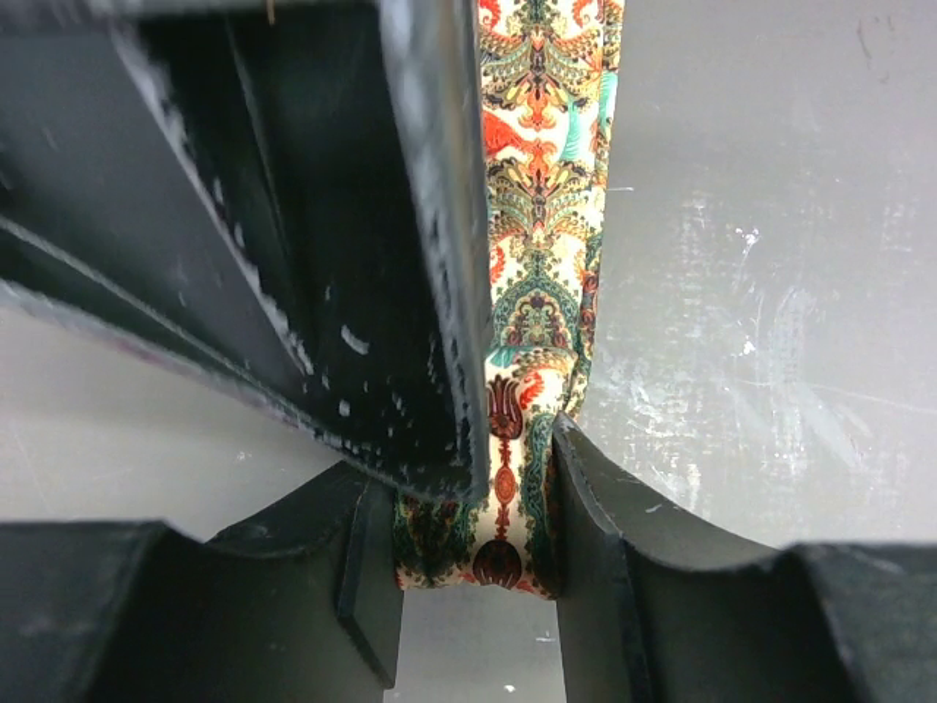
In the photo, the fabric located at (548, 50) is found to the right of the gripper.
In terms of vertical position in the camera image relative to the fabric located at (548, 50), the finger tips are further down.
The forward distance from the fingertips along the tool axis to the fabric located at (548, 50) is 0.058 metres.
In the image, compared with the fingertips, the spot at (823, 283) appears higher.
